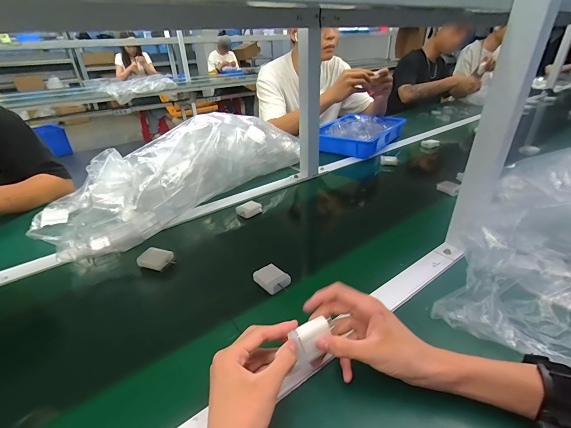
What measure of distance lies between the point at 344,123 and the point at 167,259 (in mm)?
885

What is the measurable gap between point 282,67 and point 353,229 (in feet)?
2.405

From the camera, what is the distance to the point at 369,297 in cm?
34.0

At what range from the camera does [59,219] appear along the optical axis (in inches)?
26.93

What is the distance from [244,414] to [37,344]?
895 mm

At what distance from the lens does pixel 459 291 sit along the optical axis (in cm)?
42.1

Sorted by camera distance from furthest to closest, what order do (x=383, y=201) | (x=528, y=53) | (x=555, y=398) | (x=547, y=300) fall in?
(x=383, y=201), (x=547, y=300), (x=528, y=53), (x=555, y=398)

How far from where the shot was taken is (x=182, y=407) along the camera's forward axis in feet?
1.110

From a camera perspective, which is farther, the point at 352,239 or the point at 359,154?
the point at 352,239

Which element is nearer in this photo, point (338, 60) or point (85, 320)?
point (85, 320)

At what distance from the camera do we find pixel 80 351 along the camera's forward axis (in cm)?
88.0

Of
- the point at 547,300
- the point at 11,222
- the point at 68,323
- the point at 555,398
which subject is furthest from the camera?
the point at 68,323

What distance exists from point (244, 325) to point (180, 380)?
10.8cm

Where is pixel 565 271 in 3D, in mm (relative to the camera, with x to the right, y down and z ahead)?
(427, 88, 455)

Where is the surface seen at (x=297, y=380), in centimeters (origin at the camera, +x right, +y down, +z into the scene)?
(1.4, 19.3, 34.6)

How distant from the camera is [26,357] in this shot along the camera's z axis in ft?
2.671

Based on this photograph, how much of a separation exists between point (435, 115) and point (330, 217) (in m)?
0.712

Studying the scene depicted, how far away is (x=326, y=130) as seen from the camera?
108.3cm

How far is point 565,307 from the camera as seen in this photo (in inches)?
16.54

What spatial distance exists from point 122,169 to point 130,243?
8.67 inches

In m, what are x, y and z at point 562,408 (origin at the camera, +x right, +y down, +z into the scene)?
(0.256, 0.180, 0.276)

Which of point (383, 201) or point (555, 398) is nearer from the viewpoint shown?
point (555, 398)

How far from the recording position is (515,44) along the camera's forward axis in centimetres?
37.4
